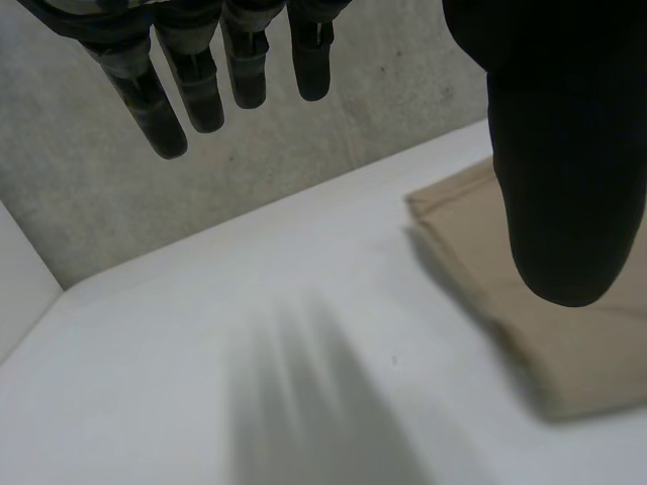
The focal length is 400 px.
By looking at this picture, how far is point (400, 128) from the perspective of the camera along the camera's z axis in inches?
29.36

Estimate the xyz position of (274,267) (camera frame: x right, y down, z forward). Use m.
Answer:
(-0.057, 0.025, 0.456)

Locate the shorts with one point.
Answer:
(525,263)

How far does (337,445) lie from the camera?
0.698ft

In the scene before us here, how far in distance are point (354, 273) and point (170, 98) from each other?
461mm

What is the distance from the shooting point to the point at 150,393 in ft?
1.034

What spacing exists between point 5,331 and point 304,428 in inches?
19.50

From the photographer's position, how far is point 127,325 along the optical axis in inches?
17.82

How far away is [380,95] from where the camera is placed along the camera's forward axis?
71.7cm

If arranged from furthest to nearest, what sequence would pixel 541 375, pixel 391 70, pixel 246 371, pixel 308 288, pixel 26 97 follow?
pixel 391 70
pixel 26 97
pixel 308 288
pixel 246 371
pixel 541 375

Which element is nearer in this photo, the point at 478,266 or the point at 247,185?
the point at 478,266

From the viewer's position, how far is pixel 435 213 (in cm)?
42.5

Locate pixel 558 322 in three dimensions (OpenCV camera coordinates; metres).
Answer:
(0.144, 0.047, 0.242)

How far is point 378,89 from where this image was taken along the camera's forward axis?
71.3 centimetres

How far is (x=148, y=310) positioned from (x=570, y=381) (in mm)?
433

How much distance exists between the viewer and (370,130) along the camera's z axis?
733 millimetres

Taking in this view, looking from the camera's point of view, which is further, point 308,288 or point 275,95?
point 275,95

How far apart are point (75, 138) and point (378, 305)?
57.6cm
